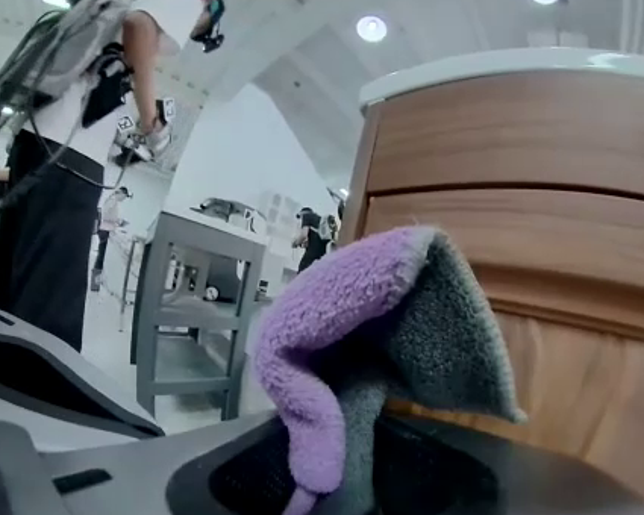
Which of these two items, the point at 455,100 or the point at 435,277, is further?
the point at 455,100

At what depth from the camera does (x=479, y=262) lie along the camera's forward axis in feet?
0.266

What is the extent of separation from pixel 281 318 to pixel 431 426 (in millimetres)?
63

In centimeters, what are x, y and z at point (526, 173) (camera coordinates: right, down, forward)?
(8.2, -3.8, 7.3)

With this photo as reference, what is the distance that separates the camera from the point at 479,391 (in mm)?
58

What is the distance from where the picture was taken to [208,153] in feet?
9.304

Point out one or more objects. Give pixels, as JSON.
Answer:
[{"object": "cloth", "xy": [353, 327]}]

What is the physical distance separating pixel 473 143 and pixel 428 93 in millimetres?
50

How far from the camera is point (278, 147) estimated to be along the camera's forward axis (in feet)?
12.674

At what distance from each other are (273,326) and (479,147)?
0.116 m

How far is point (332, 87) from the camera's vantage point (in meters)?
4.469

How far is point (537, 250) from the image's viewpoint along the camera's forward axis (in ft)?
0.216

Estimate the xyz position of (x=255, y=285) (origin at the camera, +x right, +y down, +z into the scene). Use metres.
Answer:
(-0.258, 0.104, 0.864)

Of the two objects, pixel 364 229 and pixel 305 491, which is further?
pixel 364 229

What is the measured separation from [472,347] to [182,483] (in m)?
0.087

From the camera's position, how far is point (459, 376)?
0.062 metres

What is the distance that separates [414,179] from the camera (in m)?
0.110

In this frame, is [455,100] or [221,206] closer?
[455,100]
